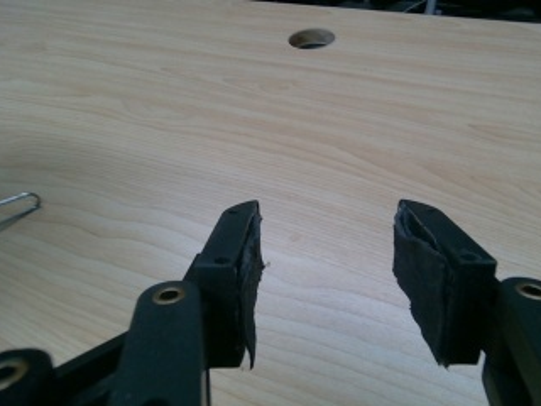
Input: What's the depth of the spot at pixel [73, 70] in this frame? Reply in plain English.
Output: From where the picture was taken, the spot at pixel [73, 70] is about 0.416 meters away.
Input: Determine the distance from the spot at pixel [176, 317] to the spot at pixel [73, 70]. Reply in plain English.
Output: The vector from the spot at pixel [176, 317] to the spot at pixel [73, 70] has a length of 0.437 meters.
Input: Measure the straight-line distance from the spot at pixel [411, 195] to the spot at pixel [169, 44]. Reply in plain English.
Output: The Euclidean distance from the spot at pixel [411, 195] to the spot at pixel [169, 44] measures 0.338 meters.
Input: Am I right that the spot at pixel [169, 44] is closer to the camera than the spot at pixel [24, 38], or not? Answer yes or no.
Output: yes
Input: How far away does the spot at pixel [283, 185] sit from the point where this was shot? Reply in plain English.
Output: The photo places the spot at pixel [283, 185] at a depth of 0.250 meters.
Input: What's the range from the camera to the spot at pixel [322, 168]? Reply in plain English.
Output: In this image, the depth of the spot at pixel [322, 168] is roughly 0.255 meters.
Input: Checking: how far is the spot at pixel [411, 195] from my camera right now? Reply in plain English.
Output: From where the picture was taken, the spot at pixel [411, 195] is about 0.227 meters away.
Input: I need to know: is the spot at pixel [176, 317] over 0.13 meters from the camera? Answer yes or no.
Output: no
